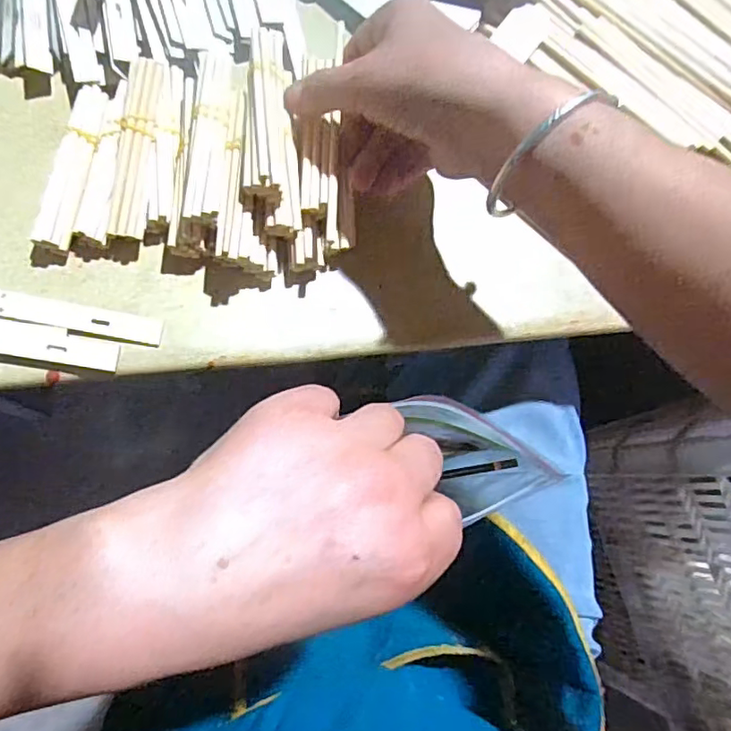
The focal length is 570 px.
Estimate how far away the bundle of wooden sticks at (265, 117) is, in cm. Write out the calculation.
Edges: (269, 29), (266, 202)
Physical span ≈ 9.8 cm
Apparent span = √((269 - 266)² + (202 - 29)²) = 173 px
Distance from the camera = focal length × physical span / apparent span = 570 × 9.8 / 173 = 32.3 cm
